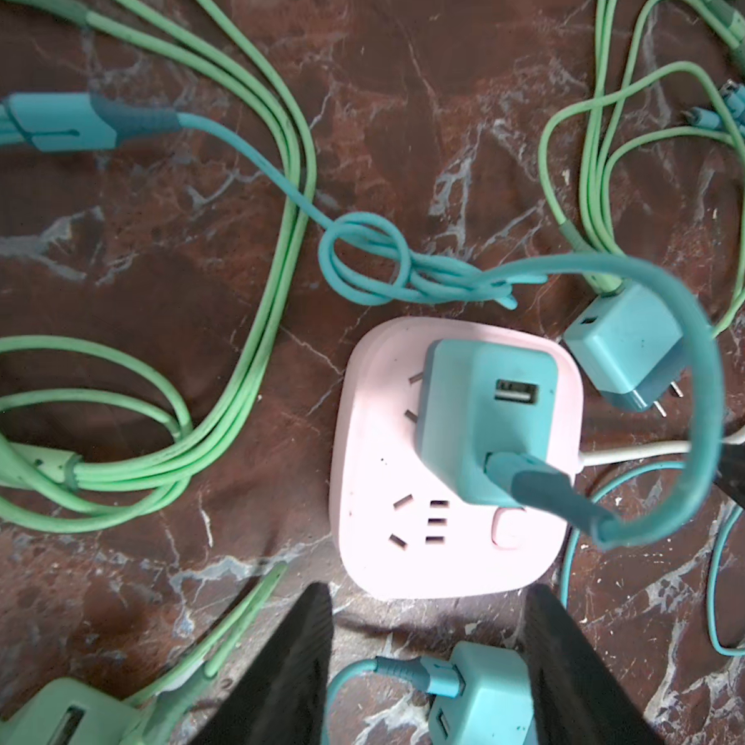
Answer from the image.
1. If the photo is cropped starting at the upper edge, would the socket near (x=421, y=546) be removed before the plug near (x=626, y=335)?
No
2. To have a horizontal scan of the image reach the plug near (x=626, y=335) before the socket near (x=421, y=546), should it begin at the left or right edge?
Right
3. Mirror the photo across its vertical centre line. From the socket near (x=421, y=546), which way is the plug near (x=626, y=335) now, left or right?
Left
